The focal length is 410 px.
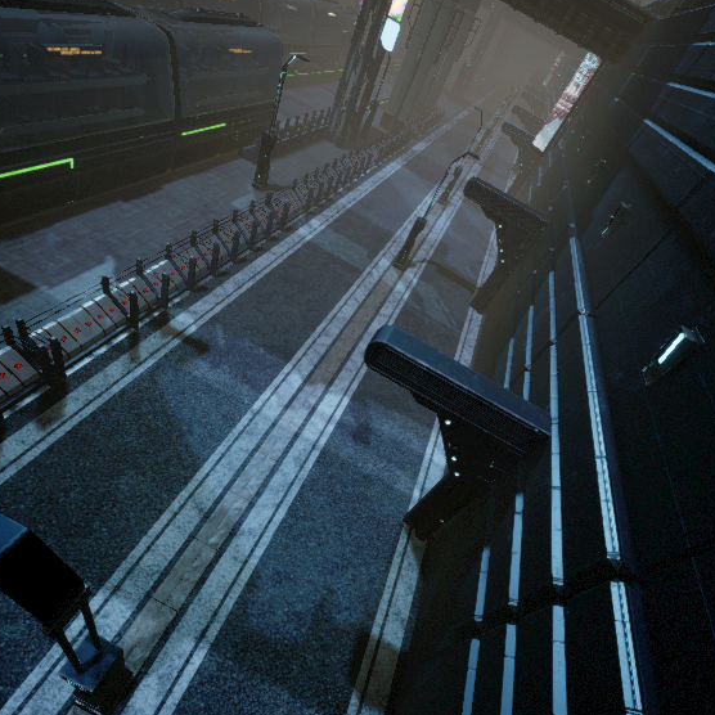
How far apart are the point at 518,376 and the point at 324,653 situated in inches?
300

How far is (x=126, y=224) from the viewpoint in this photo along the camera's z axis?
1475 centimetres

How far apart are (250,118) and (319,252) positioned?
29.6ft

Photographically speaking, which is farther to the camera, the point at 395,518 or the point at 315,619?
the point at 395,518

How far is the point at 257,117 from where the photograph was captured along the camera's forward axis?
22011mm

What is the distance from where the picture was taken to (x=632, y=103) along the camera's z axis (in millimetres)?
14337

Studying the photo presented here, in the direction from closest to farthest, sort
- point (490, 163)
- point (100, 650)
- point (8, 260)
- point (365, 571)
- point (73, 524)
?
point (100, 650) < point (73, 524) < point (365, 571) < point (8, 260) < point (490, 163)

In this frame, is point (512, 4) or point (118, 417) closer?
point (118, 417)

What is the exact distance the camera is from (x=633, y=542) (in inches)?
184

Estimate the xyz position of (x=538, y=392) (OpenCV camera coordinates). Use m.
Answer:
(3.88, 0.77, 8.65)

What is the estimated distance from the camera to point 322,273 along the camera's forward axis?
17.0 meters

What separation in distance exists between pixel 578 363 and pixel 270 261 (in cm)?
1208

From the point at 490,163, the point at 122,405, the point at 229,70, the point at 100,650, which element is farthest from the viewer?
the point at 490,163

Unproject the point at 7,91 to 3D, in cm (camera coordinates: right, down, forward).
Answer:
(-897, -679, 1118)

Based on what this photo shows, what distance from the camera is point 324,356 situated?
13.7 m

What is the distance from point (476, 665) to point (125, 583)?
633 cm

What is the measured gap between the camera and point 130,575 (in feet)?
25.5

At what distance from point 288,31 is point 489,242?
26796 millimetres

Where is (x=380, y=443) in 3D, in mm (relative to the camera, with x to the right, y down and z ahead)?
(684, 2536, 12019)

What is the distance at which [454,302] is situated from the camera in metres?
19.4

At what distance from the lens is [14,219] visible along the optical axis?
42.8 ft

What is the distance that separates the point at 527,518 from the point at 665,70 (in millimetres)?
14447

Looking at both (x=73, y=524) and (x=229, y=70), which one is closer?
(x=73, y=524)
